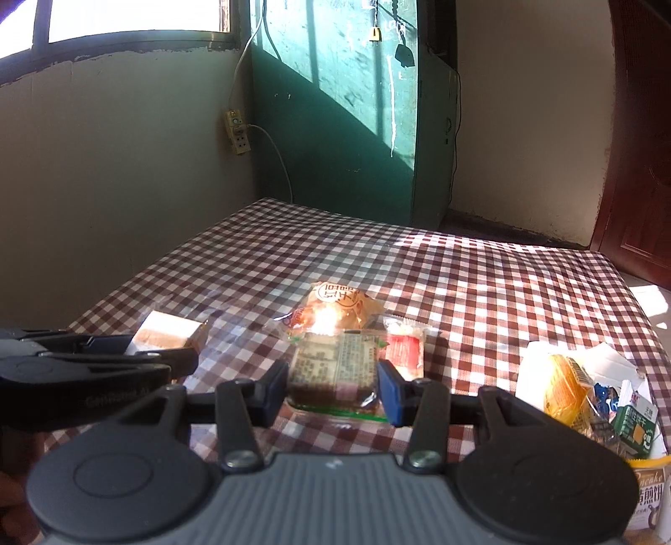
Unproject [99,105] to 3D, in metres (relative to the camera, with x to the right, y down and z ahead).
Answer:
(-0.568, -0.454, 0.485)

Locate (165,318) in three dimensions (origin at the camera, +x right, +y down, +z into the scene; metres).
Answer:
(-0.122, 0.018, 0.200)

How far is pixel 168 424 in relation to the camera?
2.53 inches

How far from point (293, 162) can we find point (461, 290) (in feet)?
2.562

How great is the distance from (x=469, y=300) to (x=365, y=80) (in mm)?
684

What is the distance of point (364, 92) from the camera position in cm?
74.1

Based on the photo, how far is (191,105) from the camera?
2.403 ft

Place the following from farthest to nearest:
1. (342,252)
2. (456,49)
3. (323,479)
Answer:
(456,49) > (342,252) > (323,479)

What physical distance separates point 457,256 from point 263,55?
0.894 metres

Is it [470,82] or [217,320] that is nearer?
[217,320]

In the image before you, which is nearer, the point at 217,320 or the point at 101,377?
the point at 101,377

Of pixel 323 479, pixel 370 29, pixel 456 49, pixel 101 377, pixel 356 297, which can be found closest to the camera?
pixel 323 479

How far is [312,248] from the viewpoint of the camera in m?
0.520

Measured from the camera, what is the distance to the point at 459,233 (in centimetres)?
142.3

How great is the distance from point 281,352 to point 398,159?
0.695m

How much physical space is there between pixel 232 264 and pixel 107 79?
620 mm

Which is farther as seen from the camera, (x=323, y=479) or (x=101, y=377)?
(x=101, y=377)

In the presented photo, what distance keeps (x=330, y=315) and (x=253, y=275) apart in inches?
7.48

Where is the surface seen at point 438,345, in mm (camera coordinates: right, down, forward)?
(116, 58, 333)

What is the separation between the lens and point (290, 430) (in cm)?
24.3

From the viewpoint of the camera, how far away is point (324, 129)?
34.05 inches

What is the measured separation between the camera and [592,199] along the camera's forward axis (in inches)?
45.38

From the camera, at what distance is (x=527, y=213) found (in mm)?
1381
